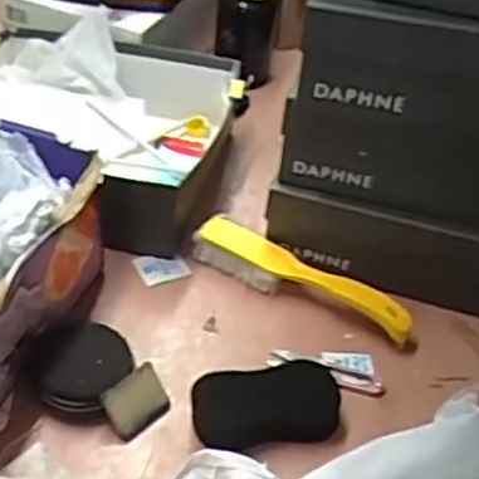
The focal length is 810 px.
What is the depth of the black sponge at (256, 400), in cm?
69.8
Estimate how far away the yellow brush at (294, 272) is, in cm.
79.4
